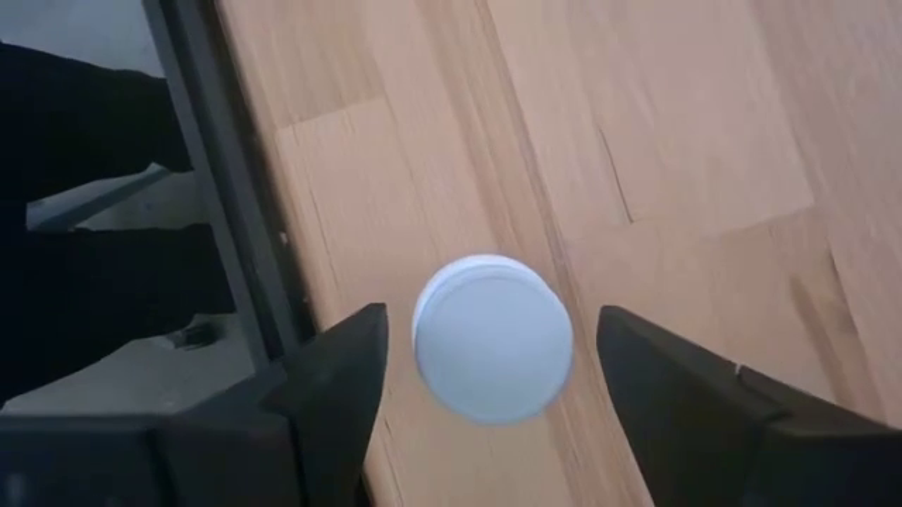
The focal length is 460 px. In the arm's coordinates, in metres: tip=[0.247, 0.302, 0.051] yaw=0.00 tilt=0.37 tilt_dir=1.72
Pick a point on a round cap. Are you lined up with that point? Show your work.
Round cap: at (493, 330)
Spot straight below the gripper: (494, 331)
Error right in the image: about -0.001 m
Error up in the image: about 0.002 m
Image right, in the arm's axes = (cos(yaw), sin(yaw)) = (cos(0.00), sin(0.00)) = (1.000, 0.000)
Image up, in the arm's axes = (-sin(yaw), cos(yaw)) = (0.000, 1.000)
Move = error right * image right + error up * image up = -0.001 * (1.000, 0.000) + 0.002 * (0.000, 1.000) = (-0.001, 0.002) m
Target = tip + move = (0.247, 0.302) + (-0.001, 0.002) = (0.246, 0.304) m
Distance to move = sqrt((-0.001)^2 + 0.002^2) = 0.002 m
Lined up (within 0.02 m)? 0.002 < 0.02, so yes
